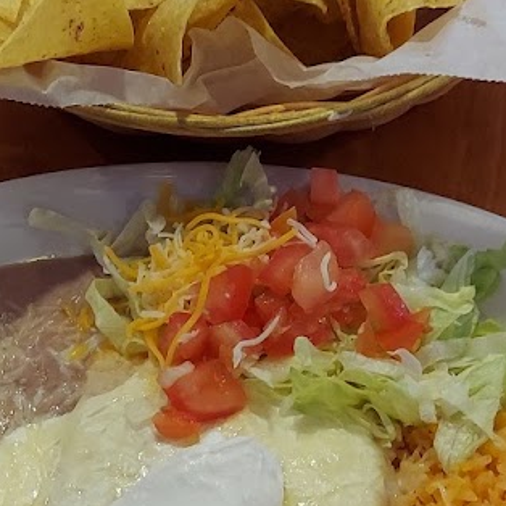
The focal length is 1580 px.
The segment joining the shredded lettuce at pixel (x=400, y=379) and the shredded yellow cheese at pixel (x=189, y=268) has a length of 6.1 centimetres.
The distance from the camera to the wicker chip basket is 38.9 centimetres.
The distance of the wicker chip basket at pixel (x=274, y=116) from the spot at pixel (x=463, y=42) is about 5.1 centimetres.
